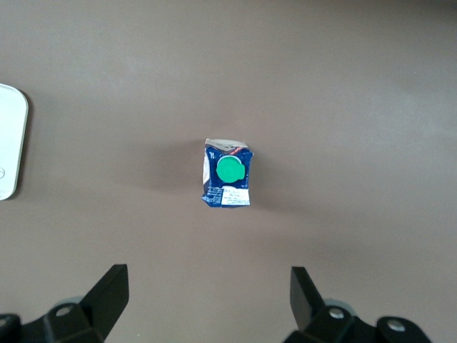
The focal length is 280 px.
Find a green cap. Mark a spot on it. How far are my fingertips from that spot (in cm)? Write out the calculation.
Where the fingertips would meet: pixel (212, 273), depth ≈ 16.4 cm
Green cap: pixel (230, 171), depth ≈ 34.0 cm
Forward = object depth − fingertip depth = 34.0 − 16.4 = 17.6 cm
Right of the fingertips ≈ 1.2 cm
Down from the fingertips ≈ -6.2 cm
Total distance = √(forward² + right² + down²) = √(17.6² + 1.2² + (-6.2)²) = 18.7 cm
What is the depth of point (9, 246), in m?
0.562
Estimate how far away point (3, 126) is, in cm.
51.3
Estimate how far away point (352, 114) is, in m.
0.529
